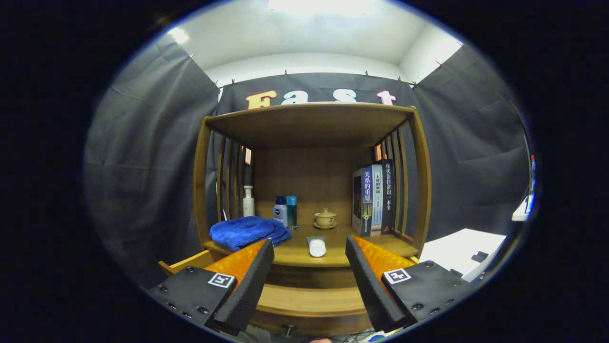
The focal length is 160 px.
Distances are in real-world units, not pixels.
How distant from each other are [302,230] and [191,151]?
3.464ft

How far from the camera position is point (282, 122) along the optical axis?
1.338ft

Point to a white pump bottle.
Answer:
(248, 202)

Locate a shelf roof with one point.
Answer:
[309, 122]

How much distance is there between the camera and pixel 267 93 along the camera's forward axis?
126.7cm

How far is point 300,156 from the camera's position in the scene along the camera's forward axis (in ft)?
2.232

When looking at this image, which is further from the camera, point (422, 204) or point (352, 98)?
point (352, 98)

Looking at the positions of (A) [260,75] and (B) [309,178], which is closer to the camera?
(B) [309,178]

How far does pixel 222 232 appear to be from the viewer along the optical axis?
0.333m

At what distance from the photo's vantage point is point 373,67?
1.330 m

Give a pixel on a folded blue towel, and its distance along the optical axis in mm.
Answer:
(248,232), 327 mm

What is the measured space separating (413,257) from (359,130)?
450 millimetres

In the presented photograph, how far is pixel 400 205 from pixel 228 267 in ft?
1.570

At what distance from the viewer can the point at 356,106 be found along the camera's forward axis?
0.319 m

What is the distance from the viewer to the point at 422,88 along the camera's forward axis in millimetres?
1095

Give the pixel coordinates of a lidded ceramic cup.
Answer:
(325, 219)

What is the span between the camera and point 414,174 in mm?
1020

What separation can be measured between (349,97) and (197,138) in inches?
54.69

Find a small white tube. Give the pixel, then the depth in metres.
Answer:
[316, 247], 0.312 metres

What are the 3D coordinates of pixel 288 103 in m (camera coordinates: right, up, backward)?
(-0.187, 0.765, -1.236)

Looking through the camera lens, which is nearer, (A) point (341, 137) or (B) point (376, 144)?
(A) point (341, 137)

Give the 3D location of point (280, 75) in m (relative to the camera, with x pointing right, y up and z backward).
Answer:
(-0.302, 1.260, -1.316)
